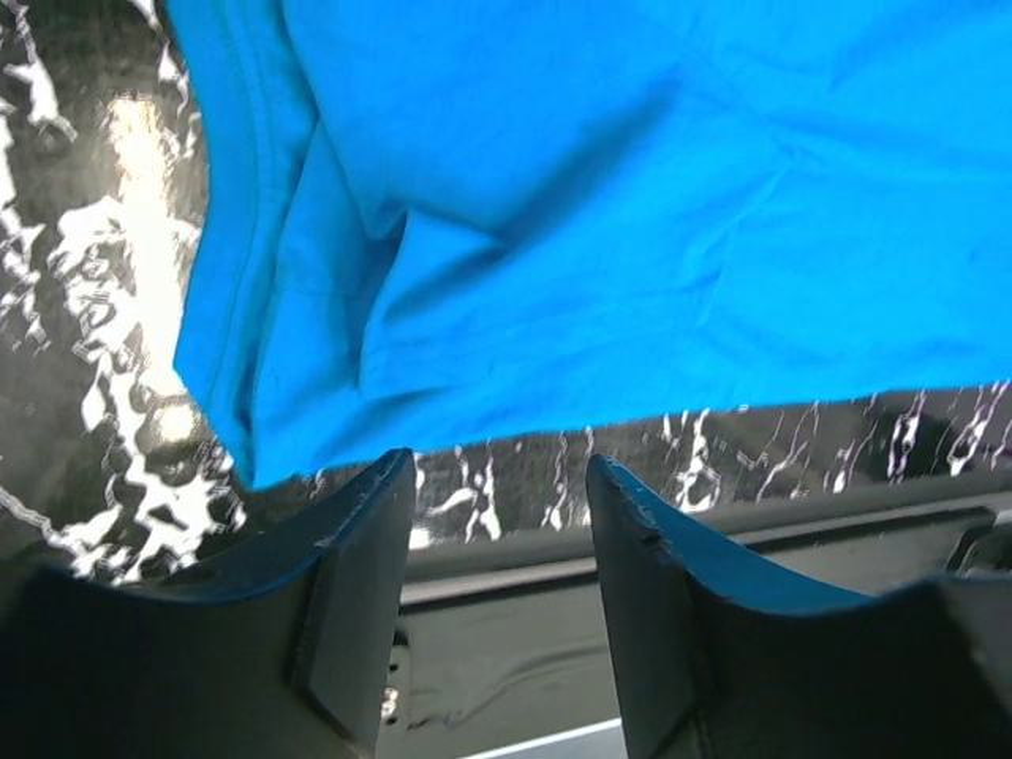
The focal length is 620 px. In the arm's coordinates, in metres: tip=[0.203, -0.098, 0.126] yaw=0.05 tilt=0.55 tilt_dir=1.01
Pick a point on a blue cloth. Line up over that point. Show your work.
Blue cloth: pixel (500, 217)
Where the gripper would land: (416, 330)
Error right in the picture ≈ 0.035 m
Error up in the picture ≈ 0.040 m
Picture right, in the arm's axes = (cos(yaw), sin(yaw)) = (cos(0.05), sin(0.05)) = (0.999, 0.050)
Picture up, in the arm's axes = (-sin(yaw), cos(yaw)) = (-0.050, 0.999)
Move = error right × picture right + error up × picture up = 0.035 × (0.999, 0.050) + 0.040 × (-0.050, 0.999) = (0.033, 0.042) m
New position = tip + move = (0.203, -0.098) + (0.033, 0.042) = (0.236, -0.056) m
Distance to move = √(0.033² + 0.042²) = 0.053 m
Lined up before the move (within 0.02 m)? 0.053 ≥ 0.02, so no
